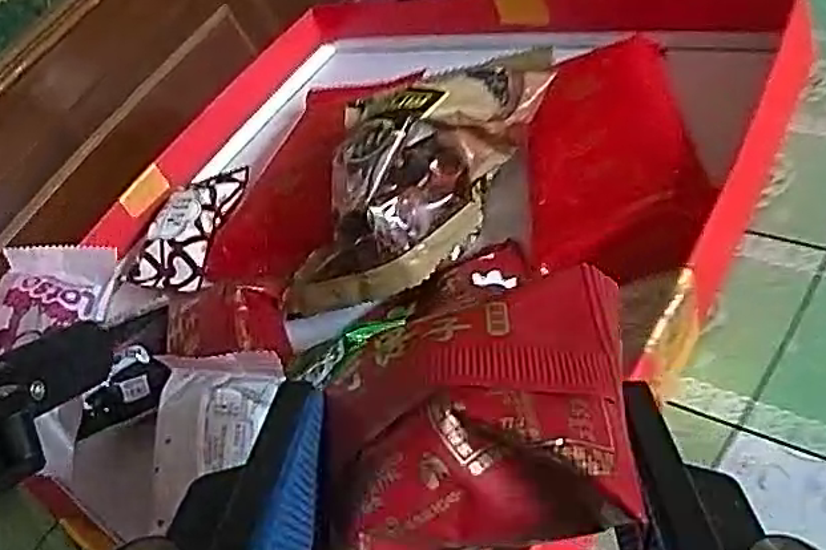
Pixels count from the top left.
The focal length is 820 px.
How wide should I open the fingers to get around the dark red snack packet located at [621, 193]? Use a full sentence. To fit around the dark red snack packet located at [621, 193], the fingers should spread 5.3 centimeters.
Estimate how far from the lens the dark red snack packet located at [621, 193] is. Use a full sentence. In camera coordinates, the dark red snack packet located at [621, 193] has a depth of 23.7 centimeters.
